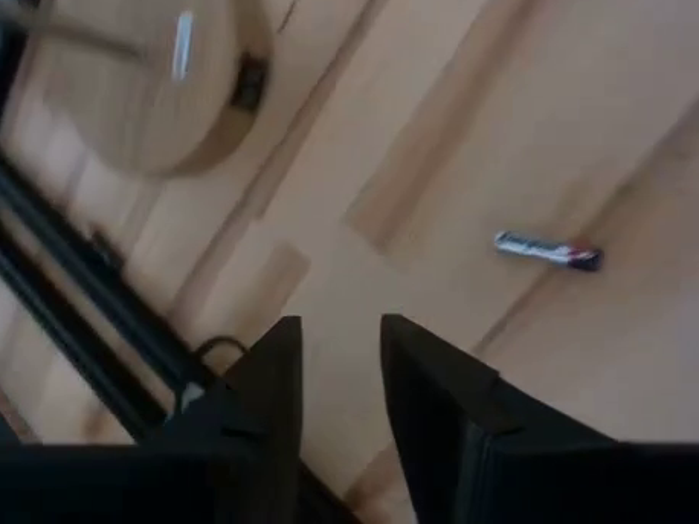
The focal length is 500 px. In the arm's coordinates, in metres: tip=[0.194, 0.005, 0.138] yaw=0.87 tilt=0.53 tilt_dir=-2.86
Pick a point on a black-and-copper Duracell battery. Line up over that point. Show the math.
Black-and-copper Duracell battery: pixel (580, 257)
Spot straight below the gripper: (446, 274)
Gap right in the image ≈ 0.058 m
Gap up in the image ≈ 0.011 m
Image right, in the arm's axes = (cos(yaw), sin(yaw)) = (cos(0.87), sin(0.87)) = (0.645, 0.764)
Image up, in the arm's axes = (-sin(yaw), cos(yaw)) = (-0.764, 0.645)
Move = gap right · image right + gap up · image up = 0.058 · (0.645, 0.764) + 0.011 · (-0.764, 0.645) = (0.029, 0.051) m
Goal = tip + move = (0.194, 0.005) + (0.029, 0.051) = (0.223, 0.056) m
Length of the move = √(0.029² + 0.051²) = 0.059 m
Already lined up (within 0.02 m)? 0.059 ≥ 0.02, so no
